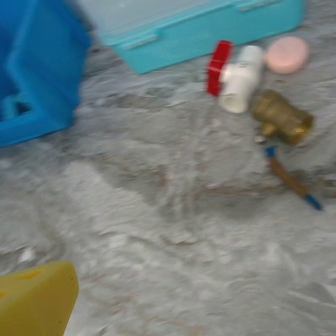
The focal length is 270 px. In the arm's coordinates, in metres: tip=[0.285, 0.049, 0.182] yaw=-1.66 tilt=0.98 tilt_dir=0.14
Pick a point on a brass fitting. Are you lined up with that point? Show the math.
Brass fitting: pixel (283, 119)
Where the gripper would land if lowered vertically: (275, 297)
Offset right in the image ≈ 0.034 m
Offset up in the image ≈ 0.153 m
Image right, in the arm's axes = (cos(yaw), sin(yaw)) = (cos(-1.66), sin(-1.66)) = (-0.089, -0.996)
Image up, in the arm's axes = (-sin(yaw), cos(yaw)) = (0.996, -0.089)
Move = offset right × image right + offset up × image up = 0.034 × (-0.089, -0.996) + 0.153 × (0.996, -0.089) = (0.149, -0.047) m
New position = tip + move = (0.285, 0.049) + (0.149, -0.047) = (0.434, 0.002) m
Distance to move = √(0.149² + (-0.047)²) = 0.156 m
Lined up (within 0.02 m)? 0.156 ≥ 0.02, so no
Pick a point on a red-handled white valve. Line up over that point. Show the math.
Red-handled white valve: pixel (231, 78)
Where the gripper would land if lowered vertically: (275, 297)
Offset right in the image ≈ -0.014 m
Offset up in the image ≈ 0.220 m
Image right, in the arm's axes = (cos(yaw), sin(yaw)) = (cos(-1.66), sin(-1.66)) = (-0.089, -0.996)
Image up, in the arm's axes = (-sin(yaw), cos(yaw)) = (0.996, -0.089)
Move = offset right × image right + offset up × image up = -0.014 × (-0.089, -0.996) + 0.220 × (0.996, -0.089) = (0.220, -0.006) m
New position = tip + move = (0.285, 0.049) + (0.220, -0.006) = (0.505, 0.043) m
Distance to move = √(0.220² + (-0.006)²) = 0.220 m
Lined up to begin with (within 0.02 m)? 0.220 ≥ 0.02, so no
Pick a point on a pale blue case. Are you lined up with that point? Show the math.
Pale blue case: pixel (193, 28)
Where the gripper would land if lowered vertically: (275, 297)
Offset right in the image ≈ -0.052 m
Offset up in the image ≈ 0.300 m
Image right, in the arm's axes = (cos(yaw), sin(yaw)) = (cos(-1.66), sin(-1.66)) = (-0.089, -0.996)
Image up, in the arm's axes = (-sin(yaw), cos(yaw)) = (0.996, -0.089)
Move = offset right × image right + offset up × image up = -0.052 × (-0.089, -0.996) + 0.300 × (0.996, -0.089) = (0.303, 0.025) m
New position = tip + move = (0.285, 0.049) + (0.303, 0.025) = (0.588, 0.074) m
Distance to move = √(0.303² + 0.025²) = 0.304 m
Lined up (within 0.02 m)? 0.304 ≥ 0.02, so no
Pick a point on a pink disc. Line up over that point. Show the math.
Pink disc: pixel (287, 55)
Where the gripper would land if lowered vertically: (275, 297)
Offset right in the image ≈ 0.051 m
Offset up in the image ≈ 0.250 m
Image right, in the arm's axes = (cos(yaw), sin(yaw)) = (cos(-1.66), sin(-1.66)) = (-0.089, -0.996)
Image up, in the arm's axes = (-sin(yaw), cos(yaw)) = (0.996, -0.089)
Move = offset right × image right + offset up × image up = 0.051 × (-0.089, -0.996) + 0.250 × (0.996, -0.089) = (0.244, -0.073) m
New position = tip + move = (0.285, 0.049) + (0.244, -0.073) = (0.529, -0.024) m
Distance to move = √(0.244² + (-0.073)²) = 0.255 m
Lined up to begin with (within 0.02 m)? 0.255 ≥ 0.02, so no
